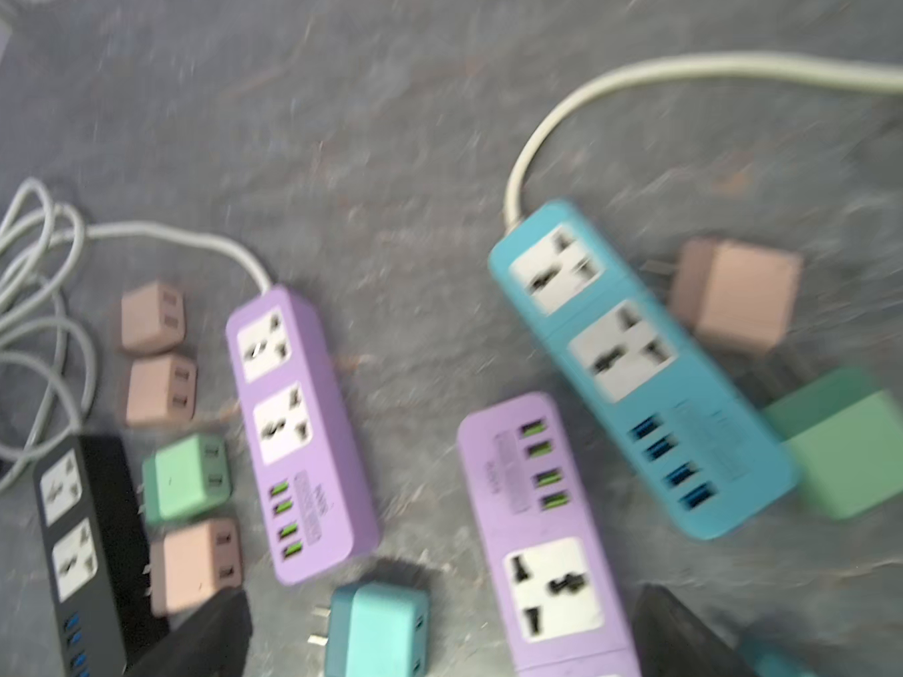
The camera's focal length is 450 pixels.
Query: To swap the teal plug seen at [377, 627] and the blue plastic power strip seen at [711, 461], which way should someone at the camera slide the teal plug, left or right?
Result: Right
Query: If the gripper always grabs whichever remaining object is closest to the camera, would it grab the blue plastic power strip seen at [711, 461] later than the mint-green cube adapter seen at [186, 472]?
Result: No
Query: Seen from the camera, which direction should I sweep my arm to get from the mint-green cube adapter over to the teal plug: left or right?
Result: Right
Query: Moving straight at a fixed speed, which of the mint-green cube adapter or the blue plastic power strip seen at [711, 461] would take the camera fewer seconds to touch?
Result: The blue plastic power strip
Query: Which direction, right or left as seen in the image, should the mint-green cube adapter be nudged to get it farther from the blue plastic power strip seen at [711, 461]?
Result: Left
Query: Would taping a card over the right half of the image leave the purple socket strip seen at [315, 494] mostly uncovered?
Result: Yes
